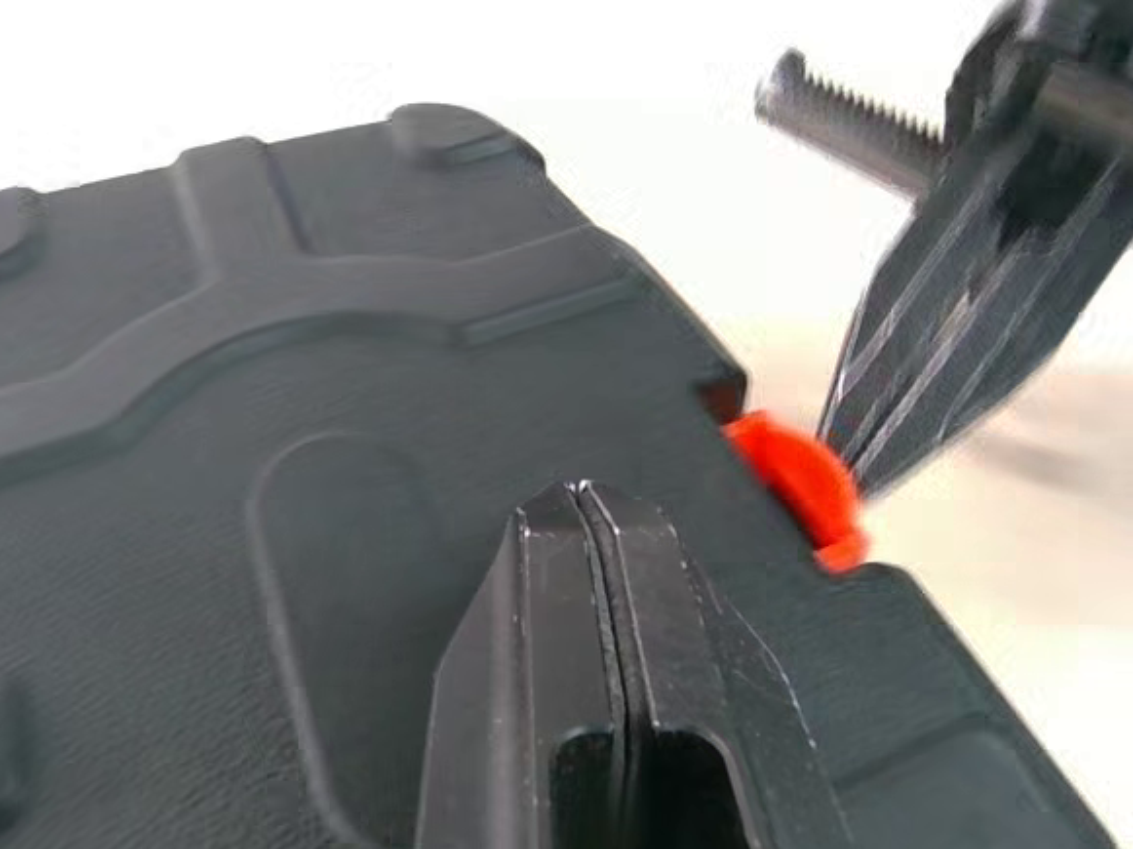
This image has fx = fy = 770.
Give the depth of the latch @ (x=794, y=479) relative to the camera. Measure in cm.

About 11.6 cm.

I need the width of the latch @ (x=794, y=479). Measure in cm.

About 1.1 cm.

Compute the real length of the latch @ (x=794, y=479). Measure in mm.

About 29 mm.

